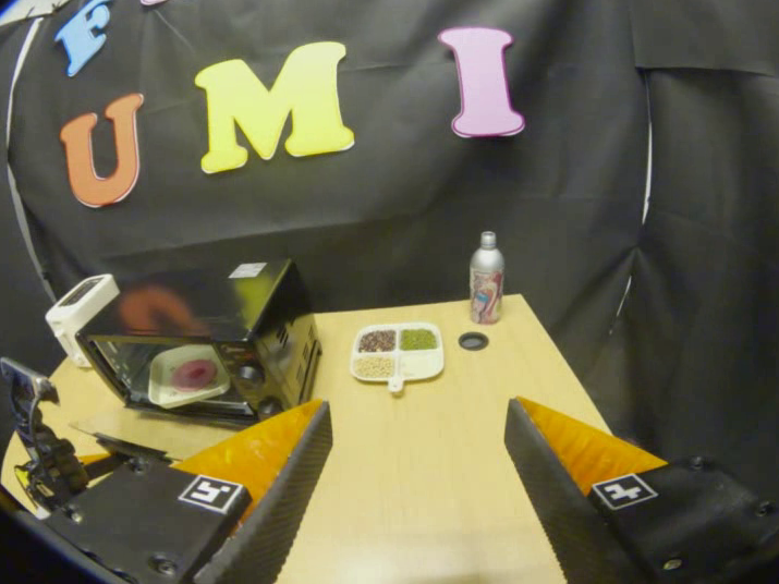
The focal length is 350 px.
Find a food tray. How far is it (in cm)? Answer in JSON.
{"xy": [416, 365], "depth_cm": 54.5}
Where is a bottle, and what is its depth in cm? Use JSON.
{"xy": [489, 265], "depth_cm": 60.4}
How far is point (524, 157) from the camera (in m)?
0.711
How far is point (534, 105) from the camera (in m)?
0.659
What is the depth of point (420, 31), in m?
0.581
